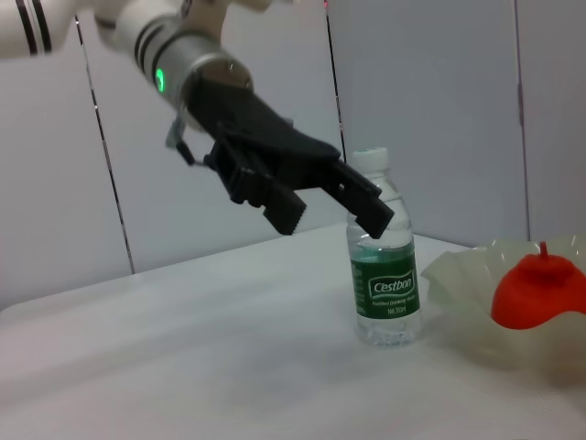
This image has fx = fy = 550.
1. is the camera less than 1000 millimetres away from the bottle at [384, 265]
yes
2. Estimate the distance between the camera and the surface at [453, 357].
Along the camera's viewing axis, the surface at [453, 357] is 468 millimetres out.
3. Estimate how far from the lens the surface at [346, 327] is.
The surface at [346, 327] has a depth from the camera of 559 millimetres.
